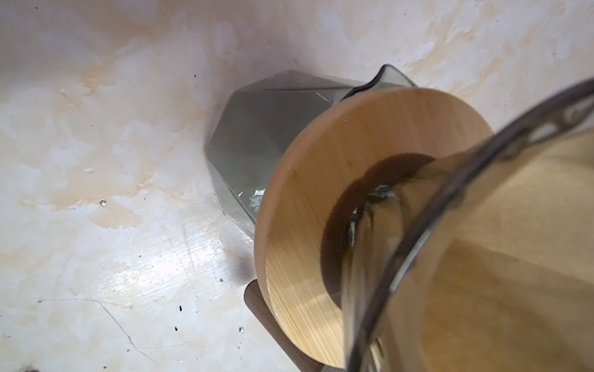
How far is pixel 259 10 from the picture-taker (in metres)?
0.205

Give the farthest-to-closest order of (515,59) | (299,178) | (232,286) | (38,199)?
(515,59)
(232,286)
(38,199)
(299,178)

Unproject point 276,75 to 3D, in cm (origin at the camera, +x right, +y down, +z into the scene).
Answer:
(-1.4, -6.1, 21.8)

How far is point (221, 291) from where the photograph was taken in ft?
0.776

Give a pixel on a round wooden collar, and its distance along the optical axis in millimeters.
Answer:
(300, 226), 123 millimeters

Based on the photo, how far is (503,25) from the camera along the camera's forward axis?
0.926 feet

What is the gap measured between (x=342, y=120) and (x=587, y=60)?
0.954 feet

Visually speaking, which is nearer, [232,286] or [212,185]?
[212,185]

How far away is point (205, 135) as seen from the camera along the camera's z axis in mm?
207

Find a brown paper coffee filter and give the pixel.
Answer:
(537,283)

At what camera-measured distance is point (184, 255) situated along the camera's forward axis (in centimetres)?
21.9

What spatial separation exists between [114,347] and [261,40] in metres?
0.197

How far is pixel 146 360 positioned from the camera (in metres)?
0.225

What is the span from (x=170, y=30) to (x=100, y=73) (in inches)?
1.68

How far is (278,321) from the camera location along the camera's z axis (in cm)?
12.9

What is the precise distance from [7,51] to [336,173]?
0.165m

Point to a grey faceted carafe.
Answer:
(254, 141)

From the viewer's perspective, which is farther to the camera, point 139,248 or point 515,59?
point 515,59

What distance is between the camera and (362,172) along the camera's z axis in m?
0.128

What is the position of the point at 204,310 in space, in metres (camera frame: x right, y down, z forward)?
(-0.062, 0.077, 0.234)
